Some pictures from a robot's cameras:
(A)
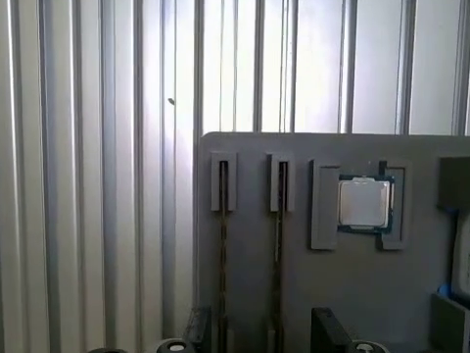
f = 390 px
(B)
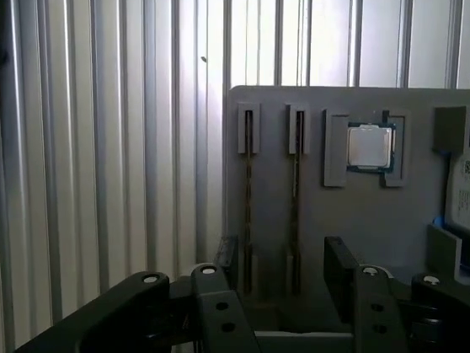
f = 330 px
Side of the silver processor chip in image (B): right.
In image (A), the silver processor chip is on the right.
